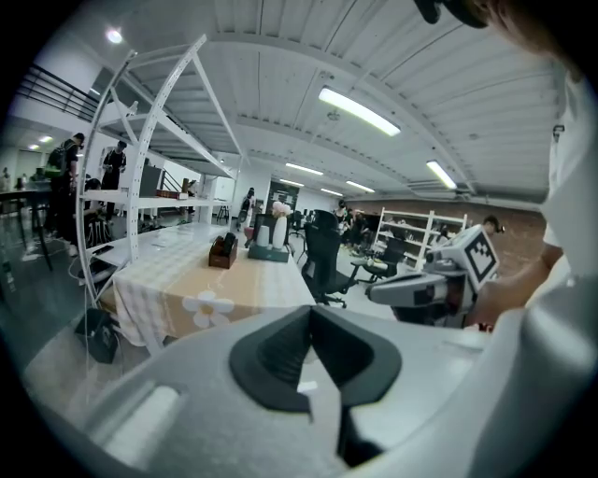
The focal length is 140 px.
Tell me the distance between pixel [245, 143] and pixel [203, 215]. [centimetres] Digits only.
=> 282.1
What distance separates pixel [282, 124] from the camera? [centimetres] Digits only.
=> 253.8
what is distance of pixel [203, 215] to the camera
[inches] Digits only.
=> 84.6
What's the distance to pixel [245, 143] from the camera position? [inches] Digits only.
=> 141.0
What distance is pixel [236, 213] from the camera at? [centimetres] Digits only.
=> 536.4
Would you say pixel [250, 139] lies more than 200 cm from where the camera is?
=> yes
